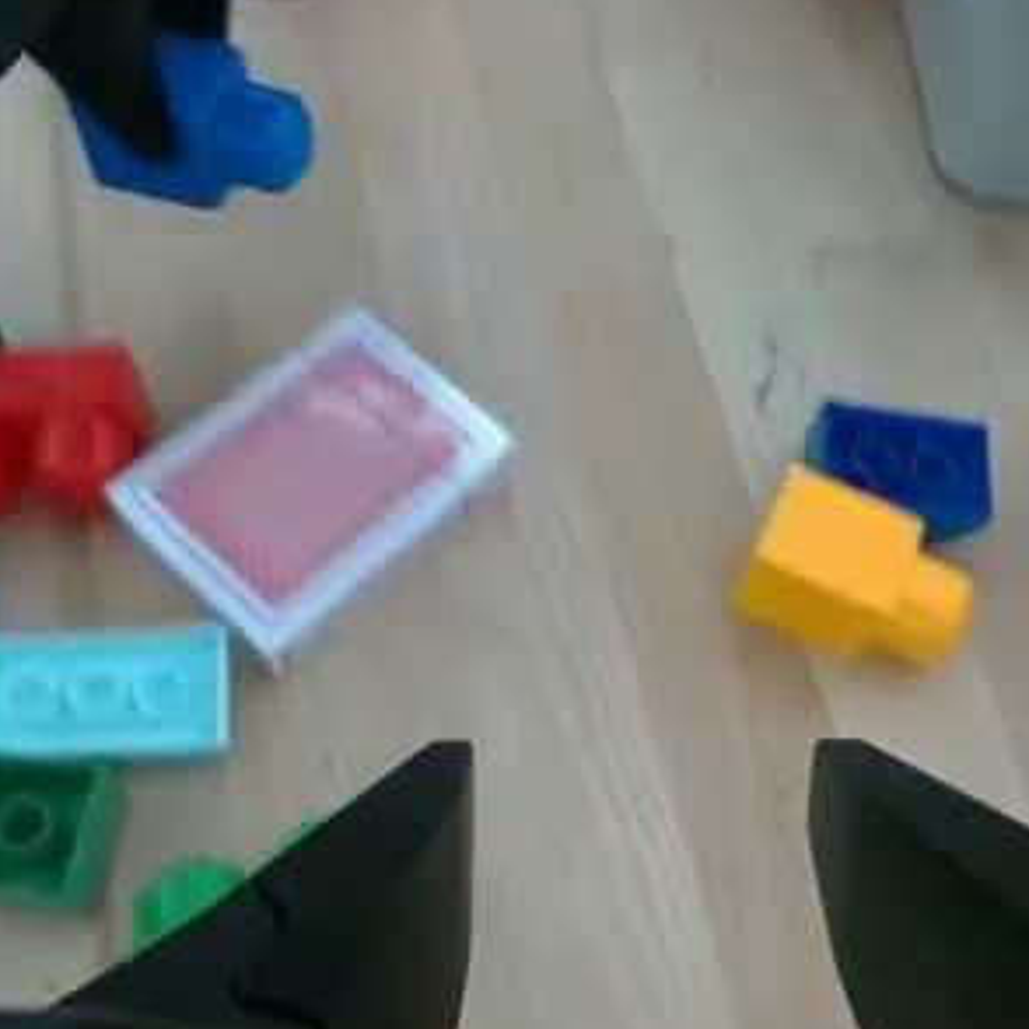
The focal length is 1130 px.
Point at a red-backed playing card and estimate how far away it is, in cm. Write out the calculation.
Location: (313, 474)
Edge pixels: (187, 582), (436, 372)
Apparent size = sqrt((436 - 187)**2 + (582 - 372)**2) = 326 px
Actual size ~ 9.1 cm
Depth = focal length * actual size / apparent size = 1130 * 9.1 / 326 = 31.5 cm
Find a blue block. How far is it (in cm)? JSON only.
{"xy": [911, 463], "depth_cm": 31.3}
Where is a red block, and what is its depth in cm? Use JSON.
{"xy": [8, 418], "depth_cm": 29.5}
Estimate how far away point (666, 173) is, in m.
0.387
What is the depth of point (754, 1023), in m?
0.265
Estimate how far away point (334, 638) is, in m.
0.302
